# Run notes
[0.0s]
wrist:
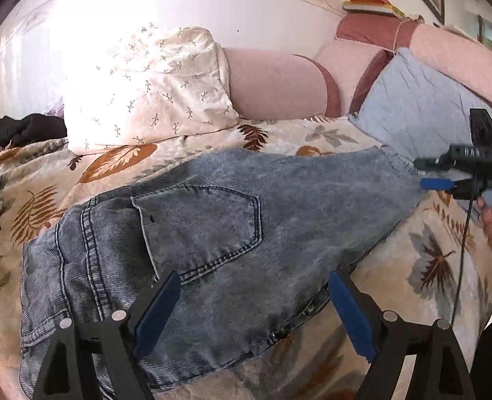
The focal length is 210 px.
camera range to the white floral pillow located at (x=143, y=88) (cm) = 32.1
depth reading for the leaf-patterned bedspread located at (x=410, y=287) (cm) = 16.5
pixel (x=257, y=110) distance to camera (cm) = 53.0
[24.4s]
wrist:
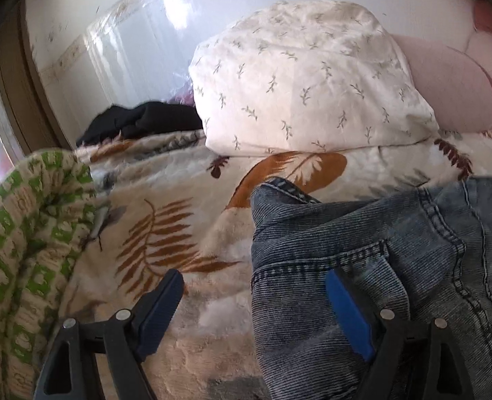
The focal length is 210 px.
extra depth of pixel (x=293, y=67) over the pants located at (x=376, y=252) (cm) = 14.4
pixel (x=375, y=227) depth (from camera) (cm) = 9.6
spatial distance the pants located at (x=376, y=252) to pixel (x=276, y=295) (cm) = 5.6
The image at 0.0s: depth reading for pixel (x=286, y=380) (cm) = 10.5
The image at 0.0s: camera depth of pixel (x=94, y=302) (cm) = 9.5
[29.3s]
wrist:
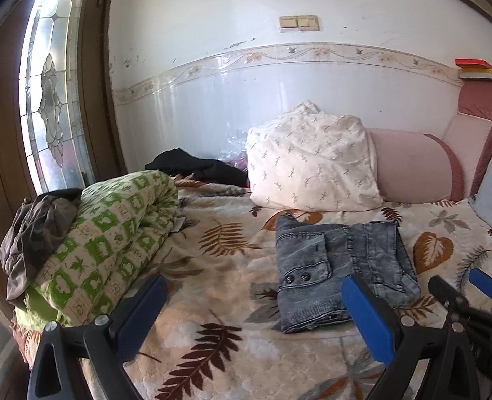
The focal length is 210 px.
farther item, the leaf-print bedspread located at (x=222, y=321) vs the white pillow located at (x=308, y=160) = white pillow
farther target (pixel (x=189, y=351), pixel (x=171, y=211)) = pixel (x=171, y=211)
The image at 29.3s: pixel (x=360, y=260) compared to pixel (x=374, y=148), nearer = pixel (x=360, y=260)
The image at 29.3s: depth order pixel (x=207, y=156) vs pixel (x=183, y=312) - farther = pixel (x=207, y=156)
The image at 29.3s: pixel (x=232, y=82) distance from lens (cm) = 84.0
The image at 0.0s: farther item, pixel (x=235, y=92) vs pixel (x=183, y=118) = pixel (x=235, y=92)
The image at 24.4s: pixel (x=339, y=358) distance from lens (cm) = 6.3
